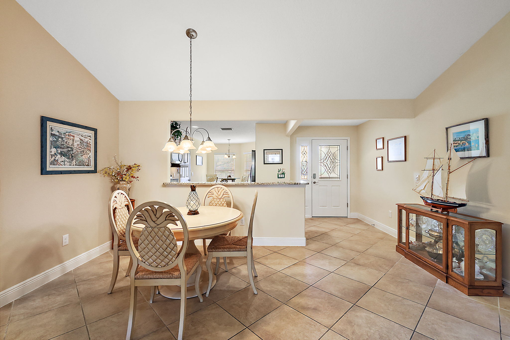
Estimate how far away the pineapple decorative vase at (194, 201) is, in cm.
238.5
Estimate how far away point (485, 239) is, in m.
2.184
